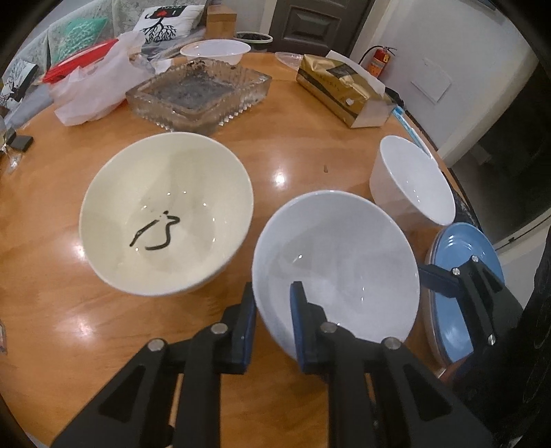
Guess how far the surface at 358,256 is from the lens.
I'd say 16.2 cm.
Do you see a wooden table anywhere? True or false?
True.
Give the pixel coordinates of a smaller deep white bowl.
413,179
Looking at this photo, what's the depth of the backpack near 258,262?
I can't answer that: there isn't a backpack in the photo.
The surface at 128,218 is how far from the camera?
Looks like 14.3 cm.
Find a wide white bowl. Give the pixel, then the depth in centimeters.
339,272, 16.6 cm
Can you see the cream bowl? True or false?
True.
